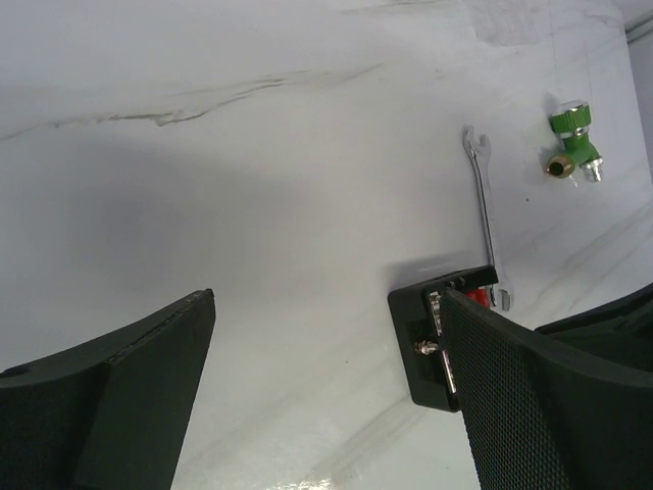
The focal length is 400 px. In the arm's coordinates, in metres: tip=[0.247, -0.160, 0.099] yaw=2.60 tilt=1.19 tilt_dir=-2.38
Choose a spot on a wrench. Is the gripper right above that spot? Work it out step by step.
Wrench: pixel (480, 150)
Going straight down, the gripper lands at: (226, 310)
Error right in the picture ≈ 0.235 m
Error up in the picture ≈ 0.158 m
Picture right, in the arm's axes = (cos(yaw), sin(yaw)) = (cos(2.60), sin(2.60)) = (-0.857, 0.516)
Picture up, in the arm's axes = (-sin(yaw), cos(yaw)) = (-0.516, -0.857)
Move = error right × picture right + error up × picture up = 0.235 × (-0.857, 0.516) + 0.158 × (-0.516, -0.857) = (-0.283, -0.014) m
Goal = tip + move = (0.247, -0.160) + (-0.283, -0.014) = (-0.036, -0.174) m
Distance to move = √((-0.283)² + (-0.014)²) = 0.283 m
Lined up (within 0.02 m)? 0.283 ≥ 0.02, so no
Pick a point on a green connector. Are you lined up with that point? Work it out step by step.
Green connector: pixel (569, 123)
Going straight down, the gripper lands at: (226, 310)
Error right in the picture ≈ 0.379 m
Error up in the picture ≈ 0.222 m
Picture right, in the arm's axes = (cos(yaw), sin(yaw)) = (cos(2.60), sin(2.60)) = (-0.857, 0.516)
Picture up, in the arm's axes = (-sin(yaw), cos(yaw)) = (-0.516, -0.857)
Move = error right × picture right + error up × picture up = 0.379 × (-0.857, 0.516) + 0.222 × (-0.516, -0.857) = (-0.439, 0.005) m
Goal = tip + move = (0.247, -0.160) + (-0.439, 0.005) = (-0.192, -0.155) m
Distance to move = √((-0.439)² + 0.005²) = 0.439 m
Lined up (within 0.02 m)? 0.439 ≥ 0.02, so no
